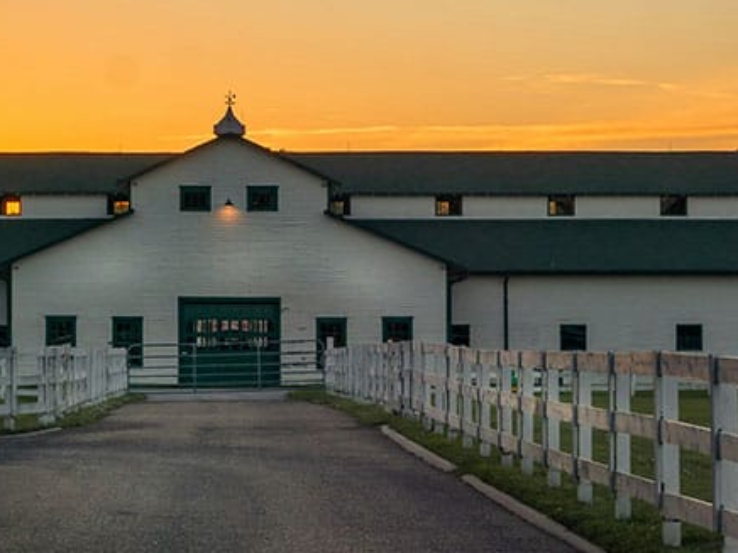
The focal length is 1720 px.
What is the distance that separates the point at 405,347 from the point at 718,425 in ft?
58.2

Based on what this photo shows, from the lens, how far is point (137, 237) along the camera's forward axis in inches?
2109

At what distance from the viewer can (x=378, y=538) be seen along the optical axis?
42.1 ft

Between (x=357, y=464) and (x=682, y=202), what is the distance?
43435 millimetres

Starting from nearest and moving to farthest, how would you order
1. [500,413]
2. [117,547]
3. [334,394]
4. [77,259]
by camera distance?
[117,547], [500,413], [334,394], [77,259]

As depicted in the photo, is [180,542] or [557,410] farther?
[557,410]

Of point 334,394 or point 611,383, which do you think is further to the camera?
point 334,394

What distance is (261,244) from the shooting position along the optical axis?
54050 millimetres

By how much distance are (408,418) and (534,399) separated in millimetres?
10282

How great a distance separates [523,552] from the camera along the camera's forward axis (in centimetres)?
1214

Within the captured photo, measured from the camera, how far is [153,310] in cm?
5342

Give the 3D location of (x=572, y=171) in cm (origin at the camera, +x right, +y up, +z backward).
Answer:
(735, 381, -6303)

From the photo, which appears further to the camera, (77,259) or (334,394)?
(77,259)

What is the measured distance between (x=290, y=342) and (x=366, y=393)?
58.2 ft

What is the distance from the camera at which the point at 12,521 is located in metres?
13.9

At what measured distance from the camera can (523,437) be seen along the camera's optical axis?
17.9m

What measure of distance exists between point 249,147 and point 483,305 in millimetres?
9500

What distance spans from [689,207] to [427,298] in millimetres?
12435

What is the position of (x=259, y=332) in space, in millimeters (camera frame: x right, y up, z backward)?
(-3435, -1759, -54105)

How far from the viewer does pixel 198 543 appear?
12.4m

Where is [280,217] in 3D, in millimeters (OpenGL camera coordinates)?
(-2796, 1863, -54109)

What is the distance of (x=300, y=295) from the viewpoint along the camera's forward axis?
53.9 meters

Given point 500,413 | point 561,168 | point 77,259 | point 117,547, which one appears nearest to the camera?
point 117,547
